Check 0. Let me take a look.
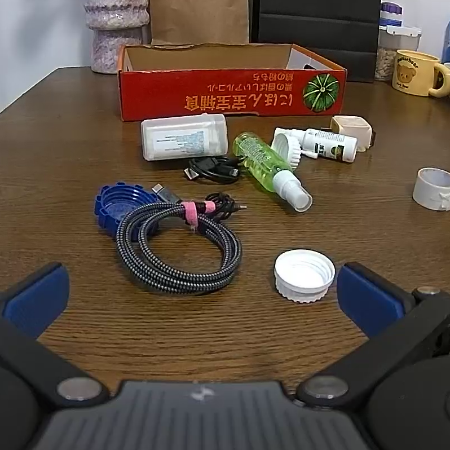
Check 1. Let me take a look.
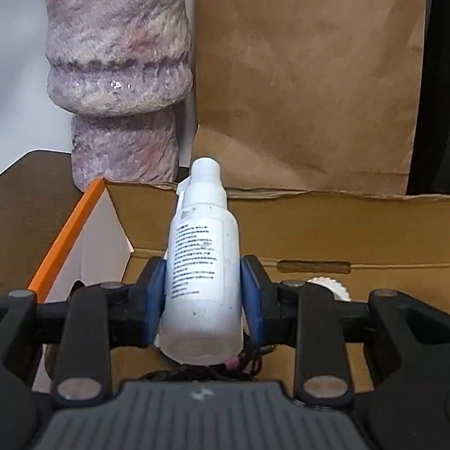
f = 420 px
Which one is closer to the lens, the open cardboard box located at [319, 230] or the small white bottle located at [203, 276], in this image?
the small white bottle
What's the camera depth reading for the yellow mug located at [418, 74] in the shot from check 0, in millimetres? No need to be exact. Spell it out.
seven hundred forty-seven millimetres
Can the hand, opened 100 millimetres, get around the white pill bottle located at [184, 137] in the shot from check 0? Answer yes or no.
yes
